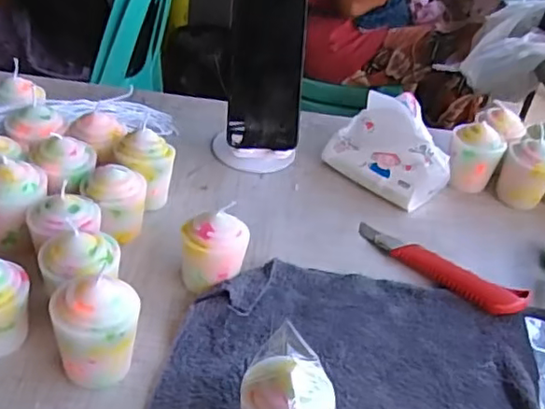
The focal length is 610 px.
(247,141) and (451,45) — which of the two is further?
(451,45)

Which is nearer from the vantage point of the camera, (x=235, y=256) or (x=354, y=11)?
(x=235, y=256)

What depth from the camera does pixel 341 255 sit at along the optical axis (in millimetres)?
593

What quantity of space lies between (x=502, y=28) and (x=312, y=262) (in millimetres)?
897

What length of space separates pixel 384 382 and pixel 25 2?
43.83 inches

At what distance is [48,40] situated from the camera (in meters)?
1.281

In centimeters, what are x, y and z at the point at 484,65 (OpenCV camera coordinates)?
(40.7, -26.5, 117.7)

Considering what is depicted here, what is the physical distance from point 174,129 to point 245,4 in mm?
193

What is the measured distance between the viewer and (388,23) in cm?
156.2

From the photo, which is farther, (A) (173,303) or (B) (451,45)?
(B) (451,45)

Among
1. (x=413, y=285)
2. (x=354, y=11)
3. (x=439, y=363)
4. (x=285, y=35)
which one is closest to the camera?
(x=439, y=363)

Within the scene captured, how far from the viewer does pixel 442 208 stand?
26.68 inches

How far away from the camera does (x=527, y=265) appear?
620mm

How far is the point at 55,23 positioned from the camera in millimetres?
1265

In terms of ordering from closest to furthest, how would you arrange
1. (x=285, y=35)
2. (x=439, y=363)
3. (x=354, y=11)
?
(x=439, y=363), (x=285, y=35), (x=354, y=11)

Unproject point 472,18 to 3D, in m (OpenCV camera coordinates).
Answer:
(0.494, -0.459, 1.518)

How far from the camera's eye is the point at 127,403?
16.57 inches

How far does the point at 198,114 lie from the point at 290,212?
225 millimetres

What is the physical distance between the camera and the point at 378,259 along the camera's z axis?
1.936ft

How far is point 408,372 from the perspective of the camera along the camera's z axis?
0.474m

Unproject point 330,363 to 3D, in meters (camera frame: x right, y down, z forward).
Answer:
(0.046, 0.124, 0.470)

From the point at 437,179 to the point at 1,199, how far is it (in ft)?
1.399

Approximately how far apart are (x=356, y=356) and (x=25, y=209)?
11.54 inches
